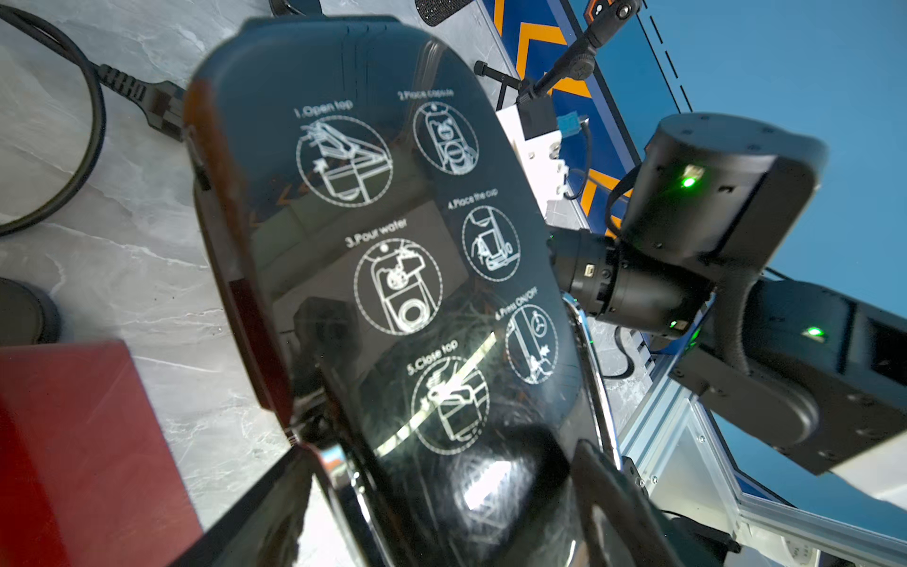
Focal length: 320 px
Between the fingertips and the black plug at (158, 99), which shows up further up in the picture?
the black plug at (158, 99)
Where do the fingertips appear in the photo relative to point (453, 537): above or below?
above
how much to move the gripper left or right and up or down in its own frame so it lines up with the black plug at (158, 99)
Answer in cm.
left by 21.5, then up by 9.3
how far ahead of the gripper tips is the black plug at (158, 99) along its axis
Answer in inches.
8.2
